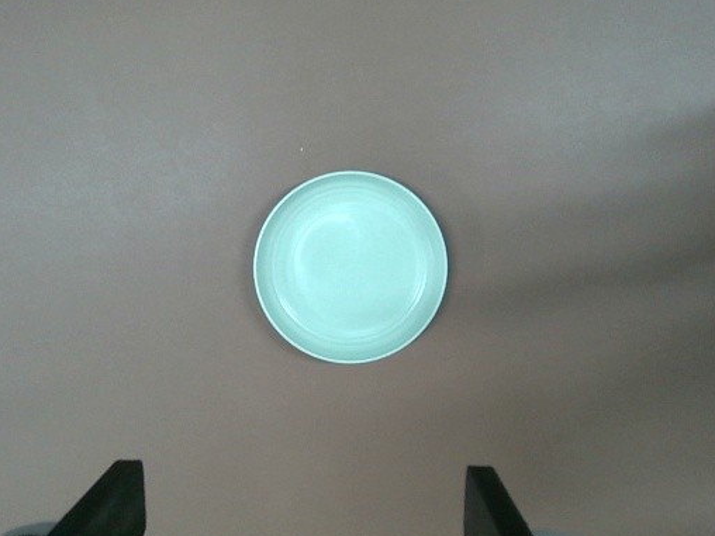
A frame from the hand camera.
Question: Find the distance between the spot at x=563, y=383 and the camera. Roughly is fine.
Answer: 22 inches

Question: distance from camera to the spot at x=315, y=425? Roughly is fine.
Answer: 22 inches

Question: Judging from the image, how far is the spot at x=674, y=66 from the spot at x=315, y=425? Roughly is fine.
Answer: 19 inches

Question: Can you estimate how far the spot at x=674, y=239 is from the spot at x=204, y=117? Roughly is fine.
Answer: 19 inches

Question: Distance of the spot at x=204, y=117 from the lens? Roughly is fine.
Answer: 21 inches

Question: What distance separates the spot at x=674, y=66 from the camera? Roughly is fine.
Answer: 21 inches

Question: What's the z-distance of the spot at x=674, y=239 from the camera? Roughly is fine.
Answer: 22 inches

Question: Let me know the depth of the spot at x=183, y=439. Roughly is fine.
Answer: 22 inches

